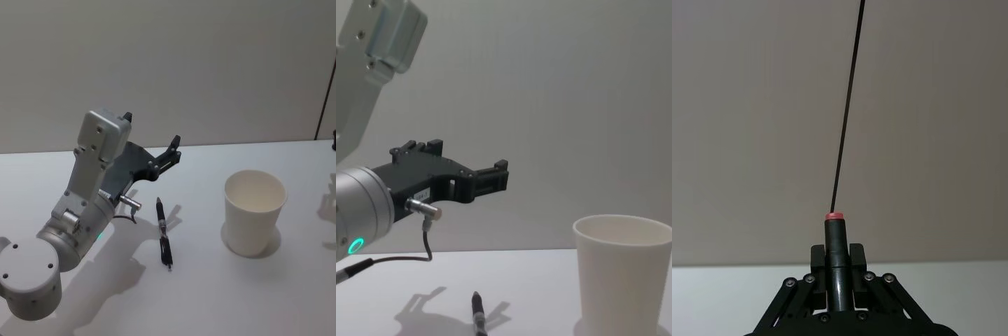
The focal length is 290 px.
camera distance the point at (893, 22) minus the pen seen at (835, 239) (inches) = 6.2
viewer distance to the point at (977, 175) (inches) = 17.9
sensor-to-point at (741, 196) distance (inches) = 15.6
farther from camera (the point at (745, 310) vs the point at (810, 13)) = point at (745, 310)
distance the point at (972, 315) to the pen seen at (835, 239) (inches) = 15.6
